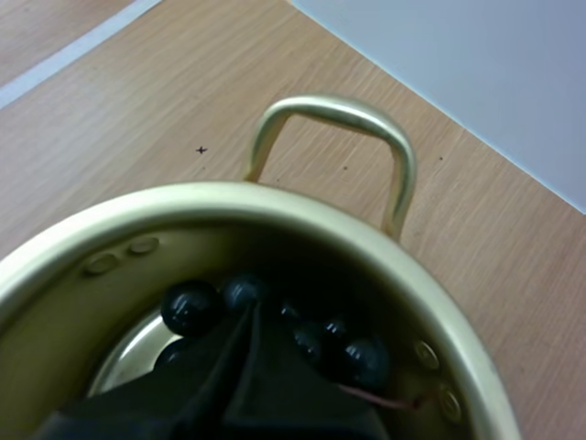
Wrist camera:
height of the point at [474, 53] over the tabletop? 0.0 inches
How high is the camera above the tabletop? 6.9 inches
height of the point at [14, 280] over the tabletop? 3.0 inches
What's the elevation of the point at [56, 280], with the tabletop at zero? 2.7 inches
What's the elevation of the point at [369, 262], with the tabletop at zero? 3.0 inches
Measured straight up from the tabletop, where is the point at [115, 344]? 0.6 inches
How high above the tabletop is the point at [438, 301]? 3.0 inches
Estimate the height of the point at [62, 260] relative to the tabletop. 2.9 inches
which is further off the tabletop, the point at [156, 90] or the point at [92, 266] the point at [92, 266]
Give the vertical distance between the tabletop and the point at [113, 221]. 3.0 inches
